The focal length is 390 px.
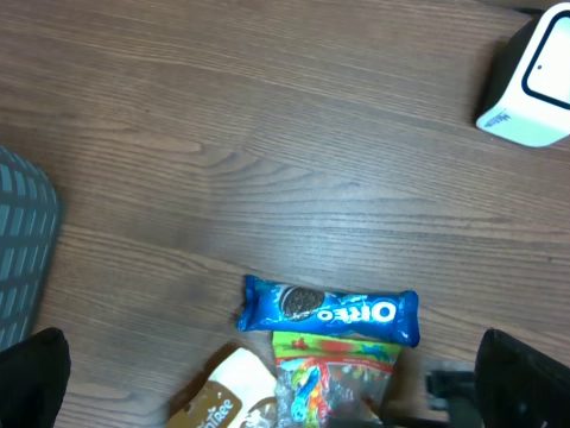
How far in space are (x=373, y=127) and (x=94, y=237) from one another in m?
0.34

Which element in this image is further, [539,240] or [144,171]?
[539,240]

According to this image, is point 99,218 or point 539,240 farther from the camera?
point 539,240

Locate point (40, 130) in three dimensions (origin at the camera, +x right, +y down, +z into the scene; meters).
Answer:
(-0.275, -0.094, 0.419)

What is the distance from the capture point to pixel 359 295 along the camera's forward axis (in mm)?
408

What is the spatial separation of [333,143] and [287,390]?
275 mm

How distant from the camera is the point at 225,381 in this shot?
1.314 ft

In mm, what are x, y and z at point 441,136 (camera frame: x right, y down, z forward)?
(185, -92, 467)

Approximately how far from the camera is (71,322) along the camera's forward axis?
409 millimetres

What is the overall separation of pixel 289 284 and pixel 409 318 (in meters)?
0.13

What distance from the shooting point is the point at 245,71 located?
0.45m

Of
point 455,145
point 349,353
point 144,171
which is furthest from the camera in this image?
point 455,145

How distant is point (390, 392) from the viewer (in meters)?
0.44

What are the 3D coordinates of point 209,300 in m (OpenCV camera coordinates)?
(-0.084, 0.096, 0.426)

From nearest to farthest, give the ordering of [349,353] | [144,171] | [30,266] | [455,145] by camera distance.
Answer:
1. [30,266]
2. [349,353]
3. [144,171]
4. [455,145]

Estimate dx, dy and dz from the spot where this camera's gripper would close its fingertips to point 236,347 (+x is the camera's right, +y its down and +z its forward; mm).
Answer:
(-48, 114, 330)

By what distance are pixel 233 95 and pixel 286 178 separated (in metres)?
0.12

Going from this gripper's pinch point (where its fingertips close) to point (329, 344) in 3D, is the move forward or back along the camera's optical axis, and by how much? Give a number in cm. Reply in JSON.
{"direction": "forward", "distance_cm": 30.2}

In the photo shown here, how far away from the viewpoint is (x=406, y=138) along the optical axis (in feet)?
1.52

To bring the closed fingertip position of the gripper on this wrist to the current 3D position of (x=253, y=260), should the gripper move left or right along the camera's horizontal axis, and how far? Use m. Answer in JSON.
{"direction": "left", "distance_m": 0.030}

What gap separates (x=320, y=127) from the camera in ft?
1.48

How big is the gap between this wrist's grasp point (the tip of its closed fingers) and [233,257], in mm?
341

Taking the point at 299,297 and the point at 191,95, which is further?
the point at 191,95

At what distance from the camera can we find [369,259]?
0.45m

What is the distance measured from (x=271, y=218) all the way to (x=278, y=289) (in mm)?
83

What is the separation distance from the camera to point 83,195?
1.374ft

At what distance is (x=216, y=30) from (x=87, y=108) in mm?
175
